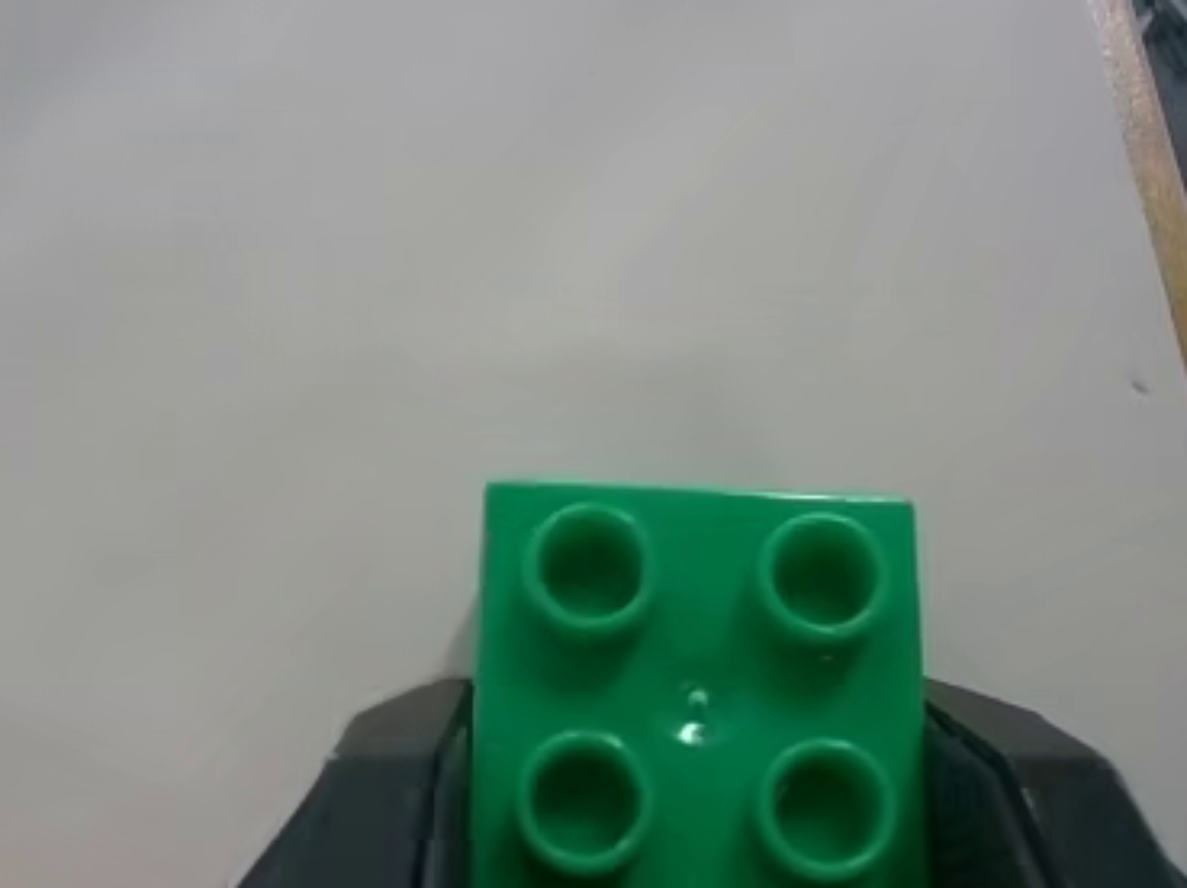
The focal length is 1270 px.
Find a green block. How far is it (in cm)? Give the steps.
Pixel: (699, 664)
Endpoints: (478, 702), (921, 719)
Size in pixels = √((921 - 478)² + (719 - 702)²) = 443 px
Physical size ≈ 3.2 cm
Distance = focal length × physical size / size in pixels = 1270 × 3.2 / 443 = 9.2 cm
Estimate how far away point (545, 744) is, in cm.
8.8
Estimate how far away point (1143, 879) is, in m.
0.07
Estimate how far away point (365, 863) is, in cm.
7.2
